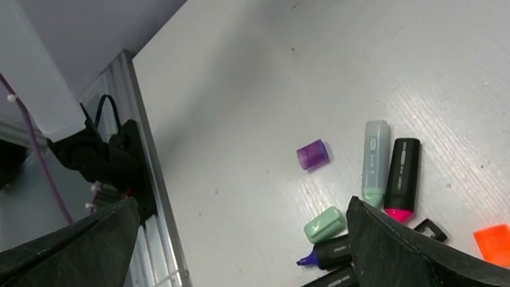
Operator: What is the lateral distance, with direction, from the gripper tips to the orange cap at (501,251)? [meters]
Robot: 0.202 right
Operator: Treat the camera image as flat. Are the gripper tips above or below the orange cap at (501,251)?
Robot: above
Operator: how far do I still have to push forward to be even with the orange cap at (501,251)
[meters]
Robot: 0.052
